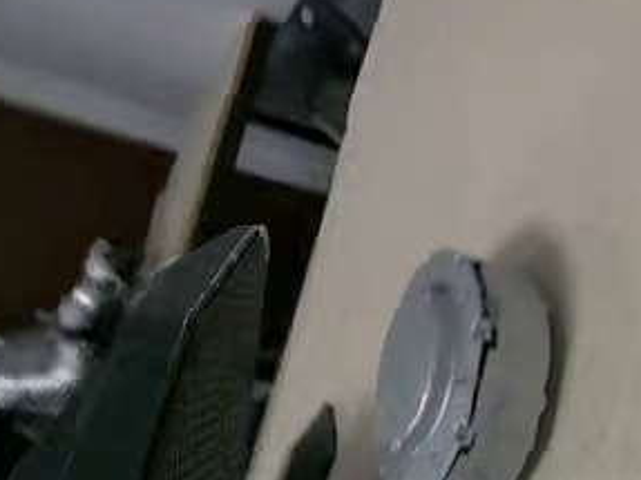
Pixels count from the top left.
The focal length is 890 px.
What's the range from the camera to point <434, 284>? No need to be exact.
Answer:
Approx. 31 cm
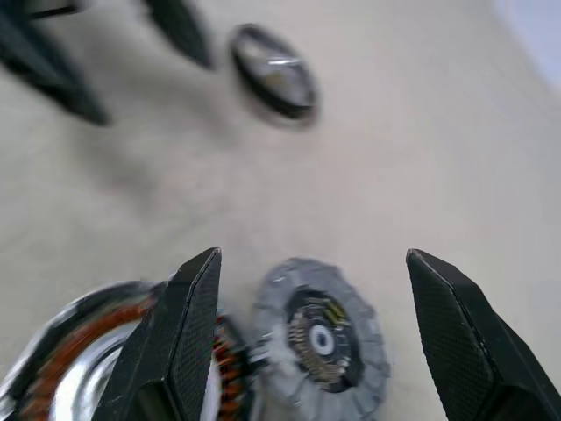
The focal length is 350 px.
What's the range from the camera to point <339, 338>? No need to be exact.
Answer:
Approx. 18 cm
